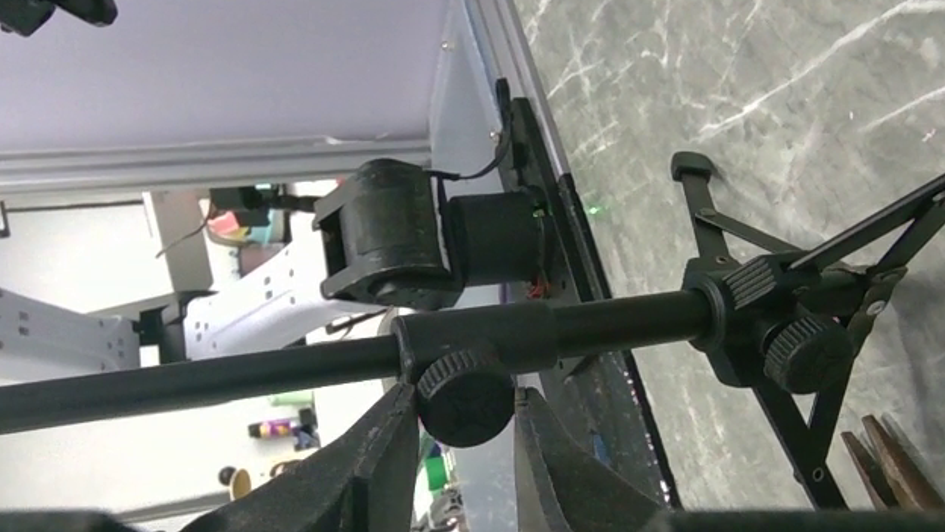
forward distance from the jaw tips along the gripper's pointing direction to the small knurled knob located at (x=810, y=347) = 2 cm
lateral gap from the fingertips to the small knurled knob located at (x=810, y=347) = 9 cm to the right
